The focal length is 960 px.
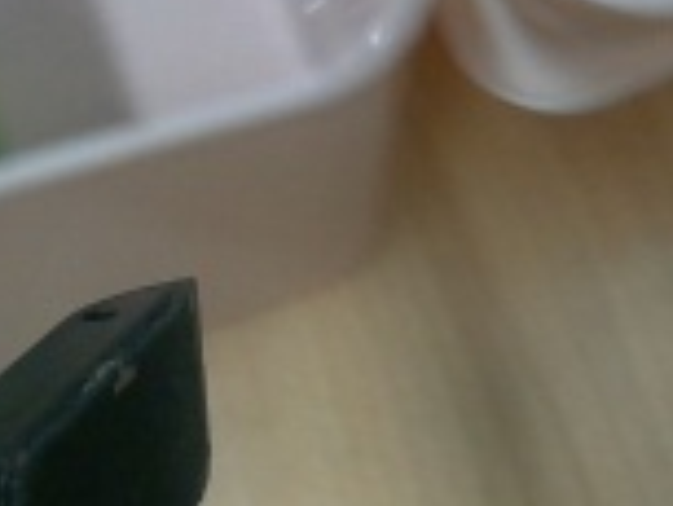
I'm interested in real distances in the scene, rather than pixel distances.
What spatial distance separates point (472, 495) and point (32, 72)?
0.160m

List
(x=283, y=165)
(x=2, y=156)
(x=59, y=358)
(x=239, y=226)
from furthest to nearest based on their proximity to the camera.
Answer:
(x=2, y=156) > (x=239, y=226) > (x=283, y=165) > (x=59, y=358)

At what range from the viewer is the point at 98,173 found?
0.142m

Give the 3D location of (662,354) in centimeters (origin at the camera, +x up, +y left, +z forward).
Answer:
(-2.7, -8.8, 24.7)

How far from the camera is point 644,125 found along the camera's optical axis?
265mm

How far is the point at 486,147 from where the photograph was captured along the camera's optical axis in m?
0.264

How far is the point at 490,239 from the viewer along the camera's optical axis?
25.7 centimetres

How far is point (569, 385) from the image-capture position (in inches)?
9.66

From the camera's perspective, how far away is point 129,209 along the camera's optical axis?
0.157m

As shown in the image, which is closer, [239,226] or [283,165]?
[283,165]

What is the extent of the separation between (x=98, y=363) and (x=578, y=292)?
19.3 centimetres

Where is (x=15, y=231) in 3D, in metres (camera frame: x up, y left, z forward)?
(0.003, 0.048, 0.154)

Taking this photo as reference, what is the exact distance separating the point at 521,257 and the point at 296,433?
2.96 inches

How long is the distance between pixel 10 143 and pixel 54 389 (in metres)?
0.202

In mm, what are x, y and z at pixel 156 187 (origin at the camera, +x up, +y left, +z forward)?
(10, 27, 152)

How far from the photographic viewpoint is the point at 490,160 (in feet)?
0.862

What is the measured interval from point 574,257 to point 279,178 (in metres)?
0.119

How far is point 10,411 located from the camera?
7.2 centimetres

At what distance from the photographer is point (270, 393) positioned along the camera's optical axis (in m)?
0.246

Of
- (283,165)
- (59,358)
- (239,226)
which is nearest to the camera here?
(59,358)

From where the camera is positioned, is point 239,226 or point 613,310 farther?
point 613,310

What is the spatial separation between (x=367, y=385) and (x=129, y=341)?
0.550ft

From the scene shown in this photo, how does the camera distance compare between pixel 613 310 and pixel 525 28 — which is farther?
pixel 613 310
